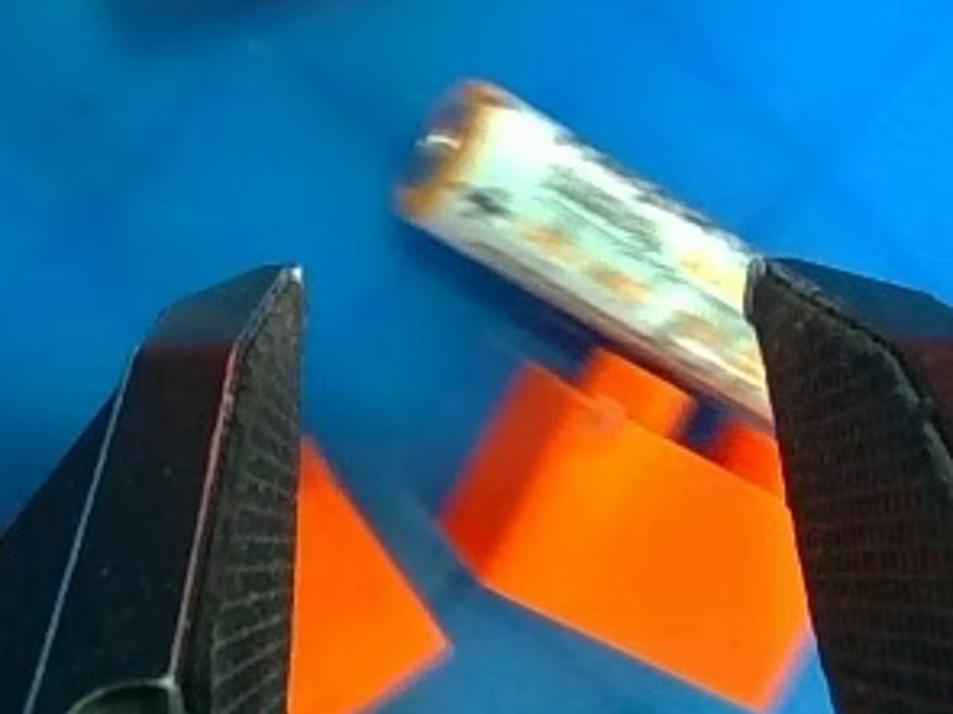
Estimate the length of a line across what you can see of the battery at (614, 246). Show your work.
Physical size ≈ 1.4 cm
Opposite edges: (572, 317), (652, 184)
Apparent size = √((652 - 572)² + (317 - 184)²) = 155 px
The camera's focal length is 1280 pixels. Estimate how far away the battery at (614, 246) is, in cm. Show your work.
Distance = focal length · physical size / apparent size = 1280 · 1.4 / 155 = 11.6 cm
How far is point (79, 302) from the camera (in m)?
0.11
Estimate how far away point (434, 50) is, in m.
0.12
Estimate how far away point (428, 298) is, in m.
0.12
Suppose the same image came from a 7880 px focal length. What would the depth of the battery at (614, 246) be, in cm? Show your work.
Distance = focal length · physical size / apparent size = 7880 · 1.4 / 155 = 71.2 cm
